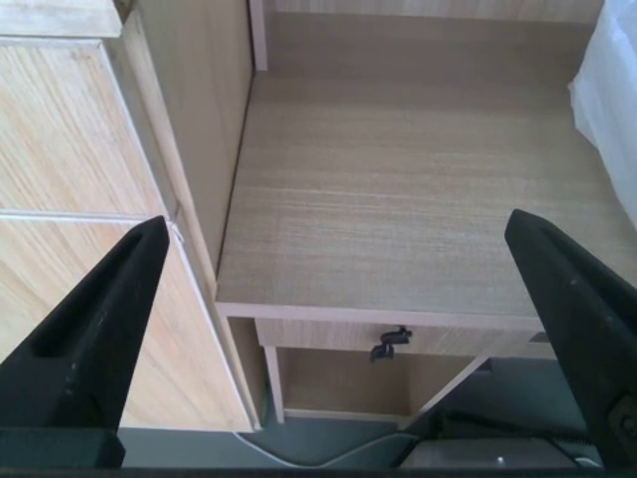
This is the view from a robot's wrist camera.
> Pick the farther one: pixel [150, 416] or pixel [11, 246].
pixel [150, 416]
> how about pixel [244, 169], is it farther than 0.7 m from the camera
no
> what is distance of pixel [67, 169] to the camera
Give it in meters. Digits only.
0.247
